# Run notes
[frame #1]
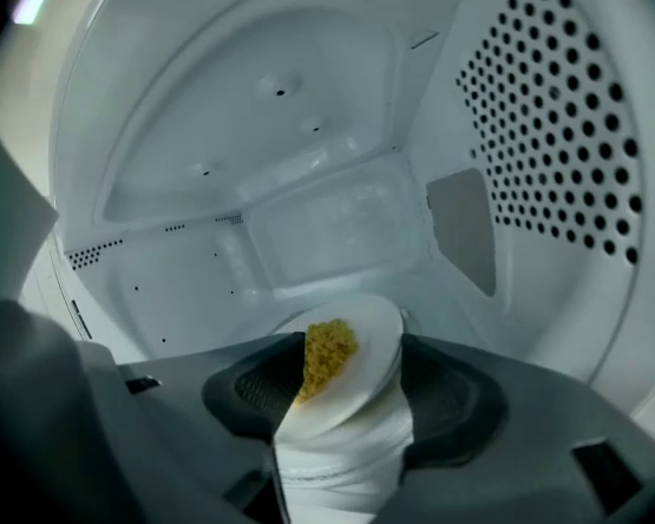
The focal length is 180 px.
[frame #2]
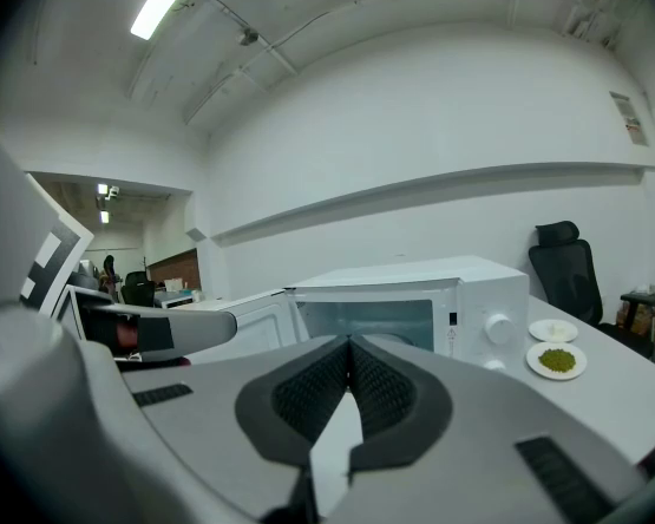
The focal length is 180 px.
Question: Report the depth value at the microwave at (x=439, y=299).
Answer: about 26.7cm

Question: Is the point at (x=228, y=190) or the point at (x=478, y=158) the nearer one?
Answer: the point at (x=478, y=158)

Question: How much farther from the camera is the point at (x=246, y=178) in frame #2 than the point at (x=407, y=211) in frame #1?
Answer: 152.9cm

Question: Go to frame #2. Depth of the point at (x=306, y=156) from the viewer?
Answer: about 140.1cm

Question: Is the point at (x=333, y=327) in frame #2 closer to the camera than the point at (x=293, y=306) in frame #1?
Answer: no

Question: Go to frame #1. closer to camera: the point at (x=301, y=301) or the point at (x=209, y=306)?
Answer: the point at (x=209, y=306)

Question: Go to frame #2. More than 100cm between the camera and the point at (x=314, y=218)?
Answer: yes

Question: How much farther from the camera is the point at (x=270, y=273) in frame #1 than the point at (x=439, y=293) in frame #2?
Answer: 7.6cm

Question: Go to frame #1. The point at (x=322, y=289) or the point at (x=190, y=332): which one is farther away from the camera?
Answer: the point at (x=322, y=289)

